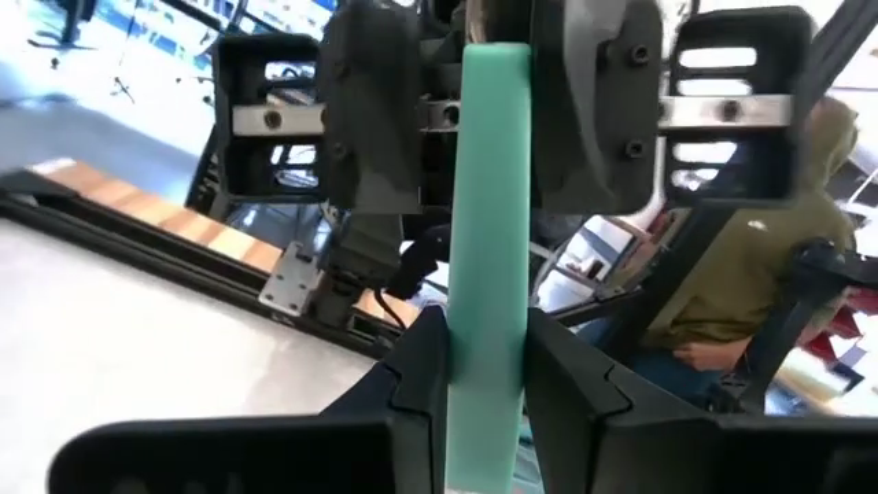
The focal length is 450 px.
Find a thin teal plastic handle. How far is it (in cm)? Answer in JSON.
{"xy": [491, 172], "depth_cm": 9.5}
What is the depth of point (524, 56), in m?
0.099
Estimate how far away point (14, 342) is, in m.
0.340
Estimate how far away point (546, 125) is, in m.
0.109
